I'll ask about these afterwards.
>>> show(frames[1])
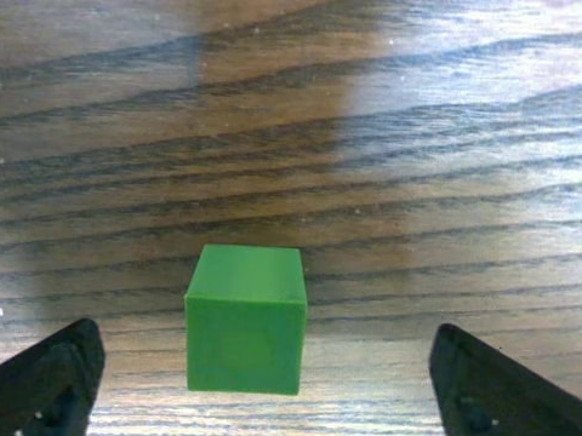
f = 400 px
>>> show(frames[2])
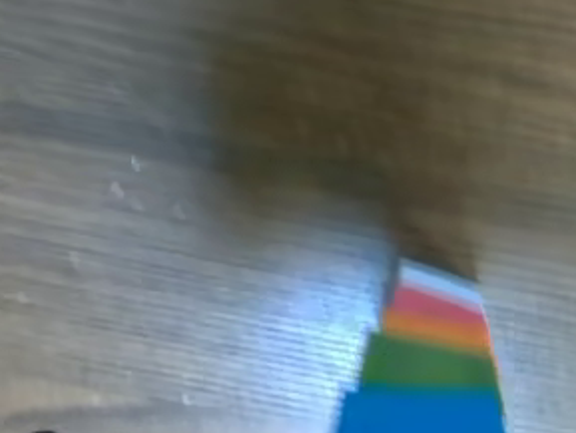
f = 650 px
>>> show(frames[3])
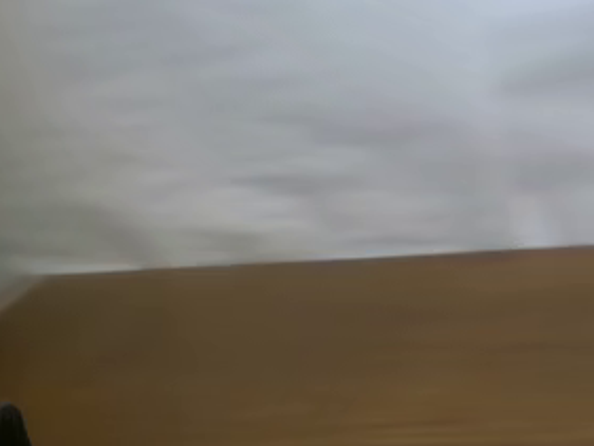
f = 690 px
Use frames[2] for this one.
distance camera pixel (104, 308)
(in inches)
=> Somewhere near 8.9 inches.
